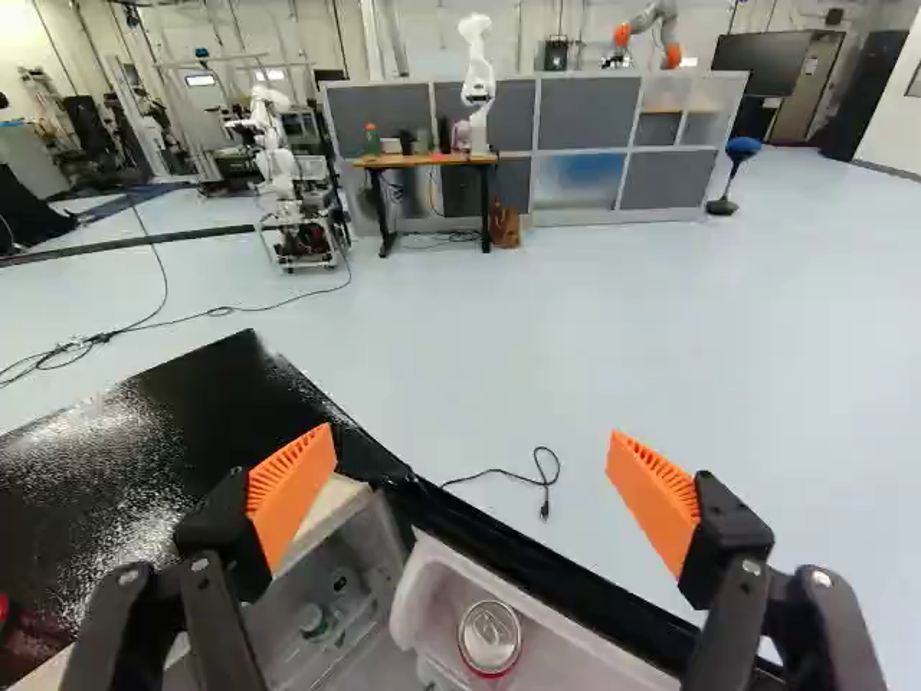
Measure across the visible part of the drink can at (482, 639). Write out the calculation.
True span ~ 5.4 cm
Edges: (458, 639), (521, 639)
Span in pixels = 521 - 458 = 63 px
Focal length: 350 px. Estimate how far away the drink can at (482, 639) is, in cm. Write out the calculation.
Depth = focal length * true span / span in pixels = 350 * 5.4 / 63 = 30.0 cm
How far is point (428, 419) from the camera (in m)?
1.465
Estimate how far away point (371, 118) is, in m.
2.813
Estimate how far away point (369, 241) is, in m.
3.267
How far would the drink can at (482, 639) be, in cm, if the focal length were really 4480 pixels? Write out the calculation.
Depth = focal length * true span / span in pixels = 4480 * 5.4 / 63 = 384.0 cm
